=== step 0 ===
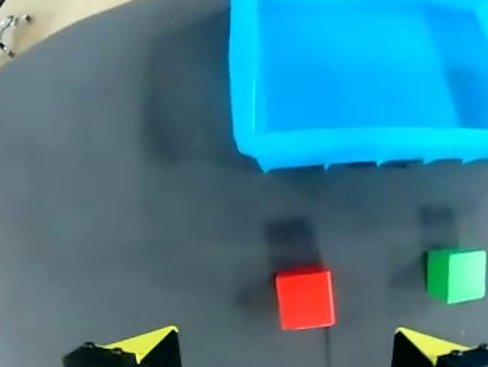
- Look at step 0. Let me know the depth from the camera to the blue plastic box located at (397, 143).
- Approx. 4.3 inches
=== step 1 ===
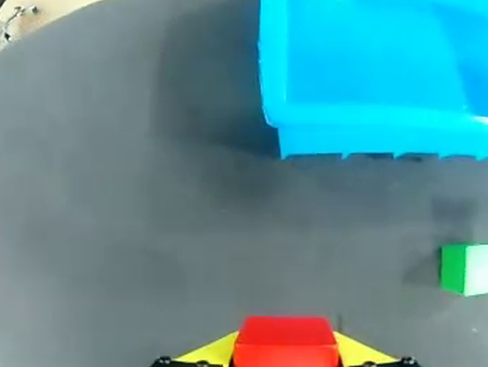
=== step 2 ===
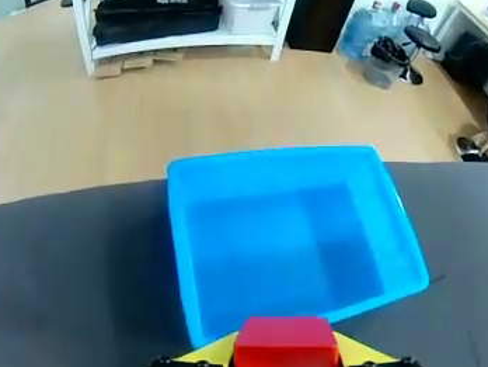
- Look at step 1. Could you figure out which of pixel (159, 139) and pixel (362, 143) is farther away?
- Pixel (159, 139)
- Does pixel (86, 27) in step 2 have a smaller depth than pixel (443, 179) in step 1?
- No
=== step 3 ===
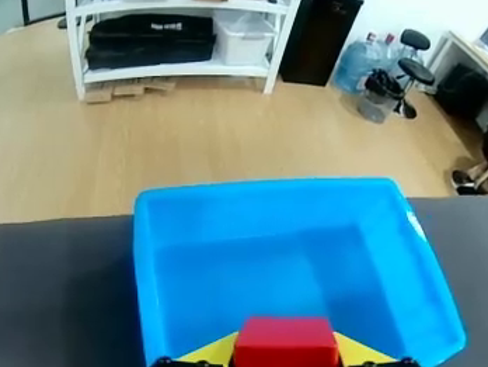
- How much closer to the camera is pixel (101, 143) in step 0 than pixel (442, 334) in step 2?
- 2.3 inches
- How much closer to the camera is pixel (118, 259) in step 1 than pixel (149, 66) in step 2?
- 54.2 inches
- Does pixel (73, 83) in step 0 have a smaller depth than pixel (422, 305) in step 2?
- Yes
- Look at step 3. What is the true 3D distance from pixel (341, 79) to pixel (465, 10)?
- Approx. 50.5 inches
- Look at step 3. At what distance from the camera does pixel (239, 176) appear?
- Approx. 50.2 inches
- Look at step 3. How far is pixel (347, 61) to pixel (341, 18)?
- Approx. 14.5 inches
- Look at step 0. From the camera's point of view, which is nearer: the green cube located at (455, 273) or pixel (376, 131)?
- Pixel (376, 131)
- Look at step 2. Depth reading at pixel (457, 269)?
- Approx. 12.6 inches
